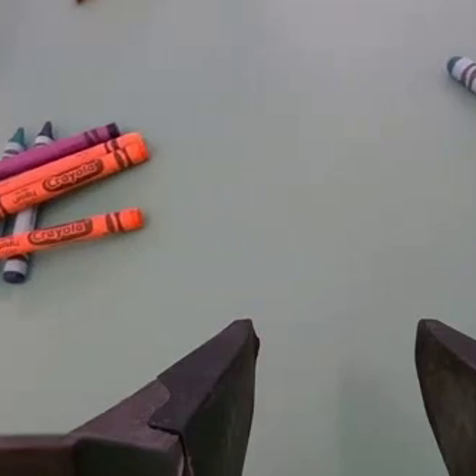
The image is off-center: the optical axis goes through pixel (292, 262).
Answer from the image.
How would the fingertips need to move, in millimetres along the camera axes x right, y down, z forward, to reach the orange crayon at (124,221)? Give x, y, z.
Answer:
(-83, -36, 90)
